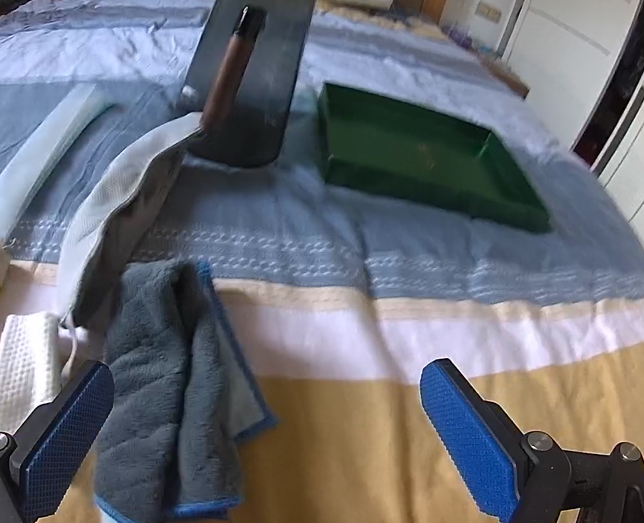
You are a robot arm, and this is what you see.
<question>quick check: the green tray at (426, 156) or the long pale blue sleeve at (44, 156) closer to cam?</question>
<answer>The long pale blue sleeve</answer>
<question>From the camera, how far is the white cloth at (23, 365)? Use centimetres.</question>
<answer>Approximately 16.9 centimetres</answer>
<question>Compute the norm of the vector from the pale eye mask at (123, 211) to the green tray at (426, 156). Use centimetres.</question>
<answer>Approximately 39.0 centimetres</answer>
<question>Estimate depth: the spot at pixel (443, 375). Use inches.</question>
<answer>Approximately 4.1 inches</answer>
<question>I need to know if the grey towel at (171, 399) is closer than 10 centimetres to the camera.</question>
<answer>No</answer>
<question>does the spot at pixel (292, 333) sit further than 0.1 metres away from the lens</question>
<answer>Yes</answer>
